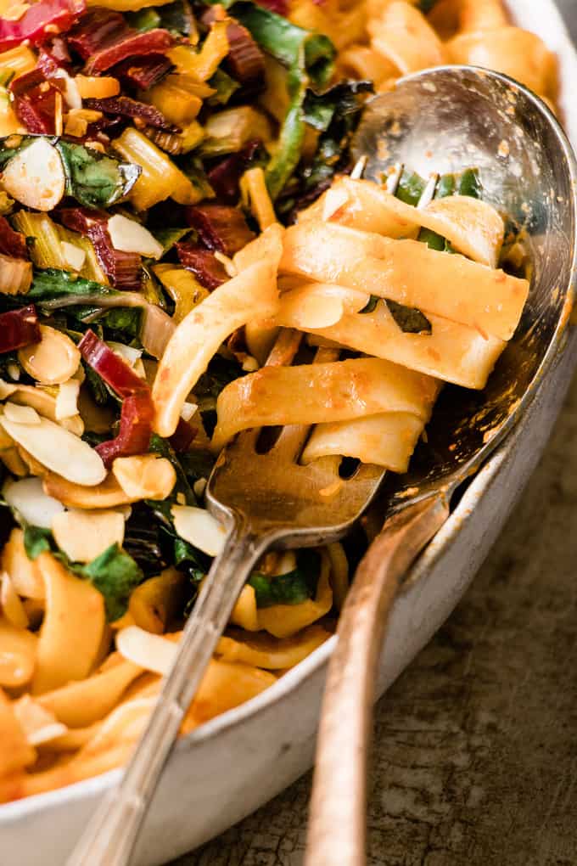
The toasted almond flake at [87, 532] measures 0.008 metres across.
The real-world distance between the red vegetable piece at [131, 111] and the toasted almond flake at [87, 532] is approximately 0.093 metres.
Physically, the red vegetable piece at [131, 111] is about 0.020 metres in length.
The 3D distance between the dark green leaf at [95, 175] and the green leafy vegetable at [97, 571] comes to 0.083 metres.
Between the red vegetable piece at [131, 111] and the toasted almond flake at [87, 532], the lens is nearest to the toasted almond flake.
